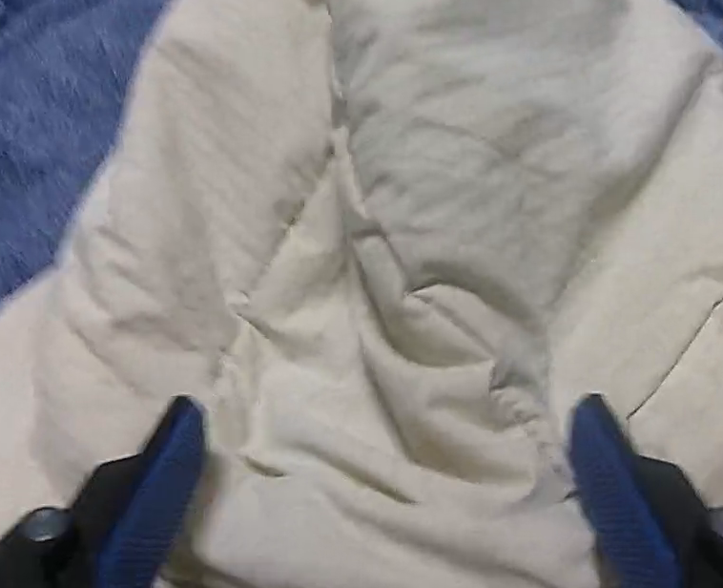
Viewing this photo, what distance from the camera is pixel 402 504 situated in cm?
11.1

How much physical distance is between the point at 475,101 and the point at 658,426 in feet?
0.28

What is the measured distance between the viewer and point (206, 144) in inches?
5.85

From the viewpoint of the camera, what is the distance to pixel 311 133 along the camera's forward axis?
0.484ft

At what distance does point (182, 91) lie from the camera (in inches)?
6.00

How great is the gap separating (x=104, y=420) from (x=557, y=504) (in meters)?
0.10

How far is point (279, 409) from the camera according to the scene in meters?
0.12

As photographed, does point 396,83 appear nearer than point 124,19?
Yes

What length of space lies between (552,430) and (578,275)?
43mm

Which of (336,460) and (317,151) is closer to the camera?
(336,460)

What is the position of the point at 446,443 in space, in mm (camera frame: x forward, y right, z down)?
(113, 17, 30)

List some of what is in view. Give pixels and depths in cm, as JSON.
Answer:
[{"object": "cream quilted garment", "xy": [473, 131], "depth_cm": 13.1}]

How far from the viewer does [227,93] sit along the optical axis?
0.497ft

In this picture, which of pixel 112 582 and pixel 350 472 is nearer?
pixel 112 582

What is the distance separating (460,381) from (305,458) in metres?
0.04

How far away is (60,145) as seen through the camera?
0.956ft

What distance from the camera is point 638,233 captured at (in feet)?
0.47

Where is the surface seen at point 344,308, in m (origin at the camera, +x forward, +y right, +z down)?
(0.135, -0.004, 0.003)
